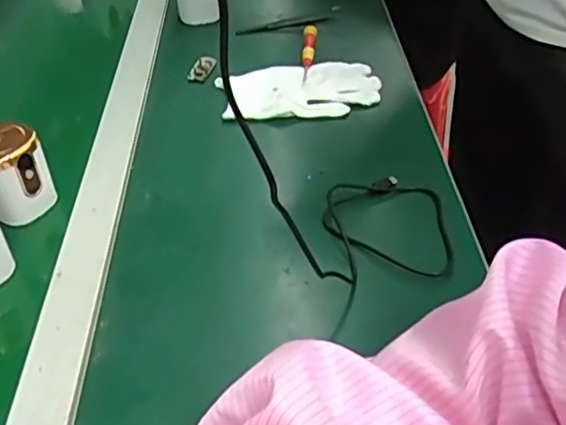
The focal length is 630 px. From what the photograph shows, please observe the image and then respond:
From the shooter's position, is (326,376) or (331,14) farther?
(331,14)

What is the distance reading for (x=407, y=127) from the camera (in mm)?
620

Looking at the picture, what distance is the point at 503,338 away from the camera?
0.313 m

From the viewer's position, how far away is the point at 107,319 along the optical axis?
46.2cm

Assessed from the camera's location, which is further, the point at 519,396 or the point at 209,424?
the point at 209,424

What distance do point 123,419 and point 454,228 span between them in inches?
11.67

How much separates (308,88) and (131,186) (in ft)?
0.720

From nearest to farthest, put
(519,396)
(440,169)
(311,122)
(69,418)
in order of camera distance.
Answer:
(519,396), (69,418), (440,169), (311,122)

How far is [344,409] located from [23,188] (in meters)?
0.338

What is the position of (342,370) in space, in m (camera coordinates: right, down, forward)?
(0.032, 0.084, 0.345)

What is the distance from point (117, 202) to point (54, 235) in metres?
0.075

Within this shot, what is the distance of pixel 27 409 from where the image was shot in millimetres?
405

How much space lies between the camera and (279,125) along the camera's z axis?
64.1 cm

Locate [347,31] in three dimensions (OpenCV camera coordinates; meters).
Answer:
(0.078, -0.219, 0.766)

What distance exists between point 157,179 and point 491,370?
356mm

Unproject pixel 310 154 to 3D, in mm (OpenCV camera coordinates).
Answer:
(25, -56, 603)

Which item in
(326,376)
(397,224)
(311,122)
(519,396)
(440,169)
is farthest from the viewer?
(311,122)

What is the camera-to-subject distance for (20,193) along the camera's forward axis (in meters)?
0.525

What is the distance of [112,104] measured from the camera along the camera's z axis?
65.5 cm

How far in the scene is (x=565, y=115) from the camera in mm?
643

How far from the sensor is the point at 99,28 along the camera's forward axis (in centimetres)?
94.4

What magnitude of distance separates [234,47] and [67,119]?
248 millimetres

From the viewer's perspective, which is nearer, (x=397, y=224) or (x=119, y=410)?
(x=119, y=410)
